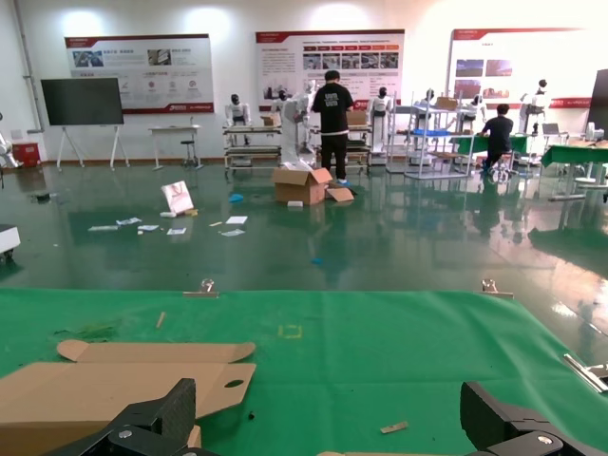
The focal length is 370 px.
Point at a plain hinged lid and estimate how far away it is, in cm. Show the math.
Location: (77, 351)
Opposite edges: (57, 350), (250, 354)
Size in pixels = √((250 − 57)² + (354 − 350)²) = 193 px
True size ≈ 29.7 cm
Distance = focal length × true size / size in pixels = 370 × 29.7 / 193 = 56.9 cm
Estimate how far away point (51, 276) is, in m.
2.838
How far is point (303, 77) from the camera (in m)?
7.220
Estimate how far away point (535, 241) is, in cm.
368.5
